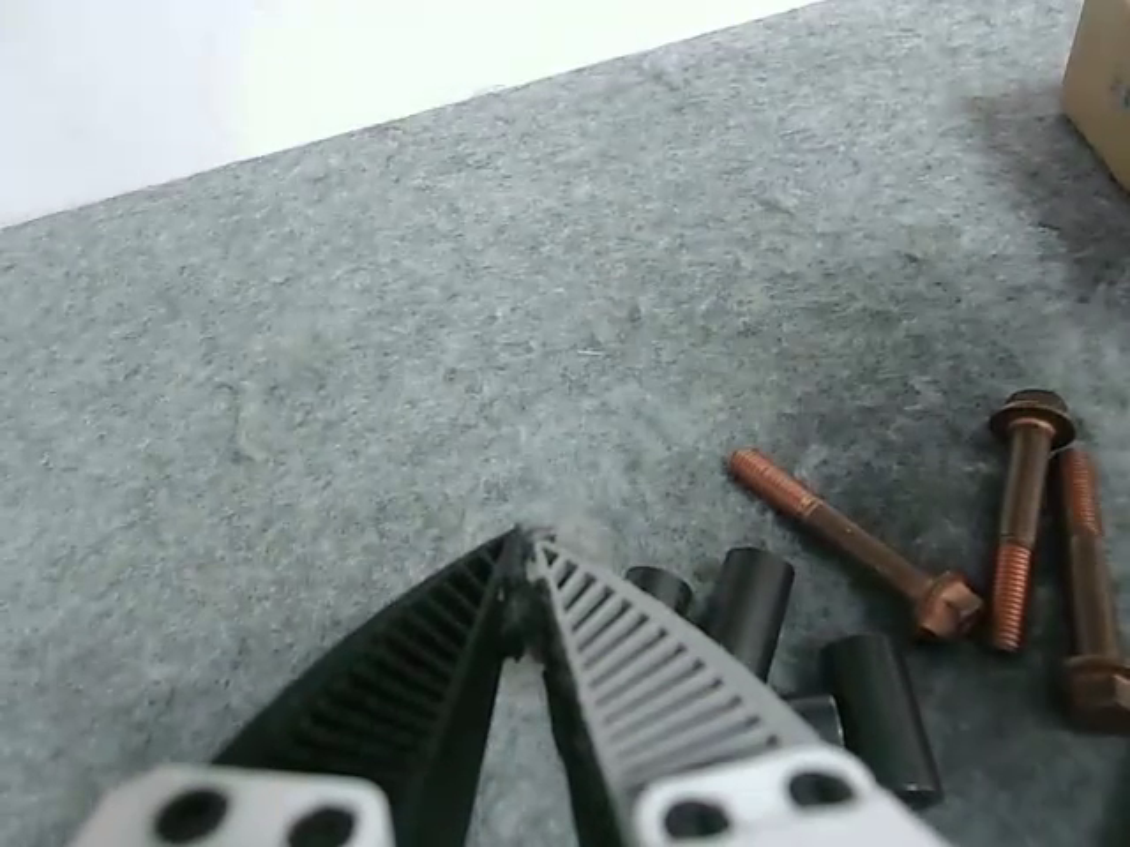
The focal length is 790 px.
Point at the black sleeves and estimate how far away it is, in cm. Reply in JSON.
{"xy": [751, 609], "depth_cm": 18.6}
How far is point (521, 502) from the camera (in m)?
0.239
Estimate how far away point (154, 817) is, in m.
0.070
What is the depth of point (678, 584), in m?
0.196
